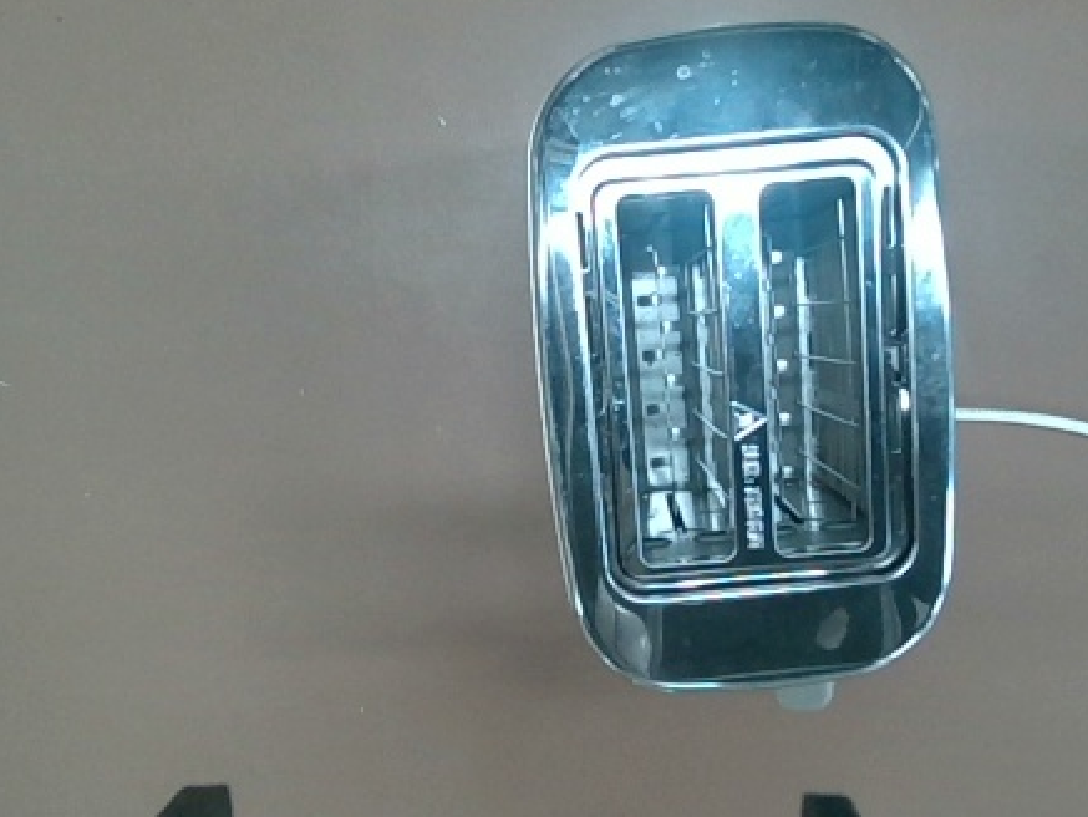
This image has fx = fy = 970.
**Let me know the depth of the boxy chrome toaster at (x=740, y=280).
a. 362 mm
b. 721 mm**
a.

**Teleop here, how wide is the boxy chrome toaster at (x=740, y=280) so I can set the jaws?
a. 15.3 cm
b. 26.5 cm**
a.

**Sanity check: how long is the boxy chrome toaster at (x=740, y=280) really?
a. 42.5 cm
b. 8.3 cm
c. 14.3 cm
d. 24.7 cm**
d.

